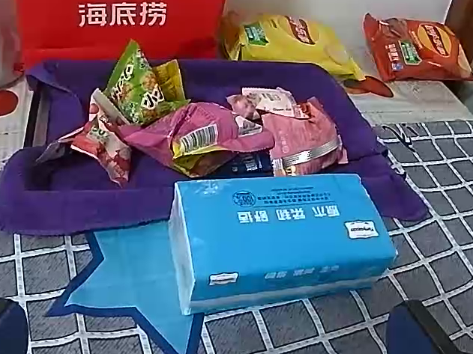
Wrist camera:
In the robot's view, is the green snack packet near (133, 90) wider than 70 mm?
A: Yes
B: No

B

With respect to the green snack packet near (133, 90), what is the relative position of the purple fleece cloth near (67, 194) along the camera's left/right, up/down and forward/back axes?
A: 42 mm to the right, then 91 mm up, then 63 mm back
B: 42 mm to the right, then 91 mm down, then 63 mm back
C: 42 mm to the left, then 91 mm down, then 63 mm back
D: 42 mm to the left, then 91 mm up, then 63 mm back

C

